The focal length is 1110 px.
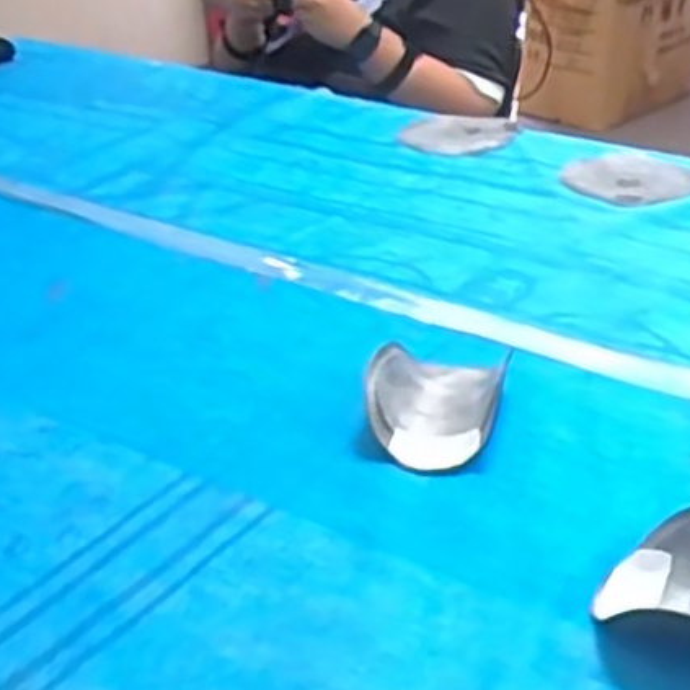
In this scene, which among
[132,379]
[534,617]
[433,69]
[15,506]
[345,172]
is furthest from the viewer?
[433,69]

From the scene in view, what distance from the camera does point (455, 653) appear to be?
0.613m

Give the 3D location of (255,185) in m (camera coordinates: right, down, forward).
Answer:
(-0.103, -0.184, 1.312)

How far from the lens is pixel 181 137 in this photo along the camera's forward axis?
58.48 inches

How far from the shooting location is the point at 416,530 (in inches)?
27.95

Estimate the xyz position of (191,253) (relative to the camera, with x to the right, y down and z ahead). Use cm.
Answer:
(-15.6, -9.2, 115.0)

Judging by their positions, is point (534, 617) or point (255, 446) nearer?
point (534, 617)

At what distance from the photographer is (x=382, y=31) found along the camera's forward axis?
1.667 meters

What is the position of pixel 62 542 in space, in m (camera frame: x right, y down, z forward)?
(-0.189, 0.132, 0.744)

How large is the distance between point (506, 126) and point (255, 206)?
0.352m

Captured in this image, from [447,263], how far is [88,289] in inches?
13.72

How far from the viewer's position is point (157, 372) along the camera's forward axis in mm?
932

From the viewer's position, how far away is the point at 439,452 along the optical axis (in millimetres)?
773

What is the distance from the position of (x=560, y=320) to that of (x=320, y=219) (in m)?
0.348

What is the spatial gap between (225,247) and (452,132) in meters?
0.392

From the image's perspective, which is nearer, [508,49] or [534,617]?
[534,617]

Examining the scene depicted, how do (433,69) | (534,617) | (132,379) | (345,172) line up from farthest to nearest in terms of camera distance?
(433,69) → (345,172) → (132,379) → (534,617)

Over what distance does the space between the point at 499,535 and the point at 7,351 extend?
488mm

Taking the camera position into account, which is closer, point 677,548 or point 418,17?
point 677,548

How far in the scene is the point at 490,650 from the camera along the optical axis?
61.4cm

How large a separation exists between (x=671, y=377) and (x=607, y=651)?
12.26 inches

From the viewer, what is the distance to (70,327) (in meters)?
1.019

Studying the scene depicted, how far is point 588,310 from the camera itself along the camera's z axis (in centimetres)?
97.2
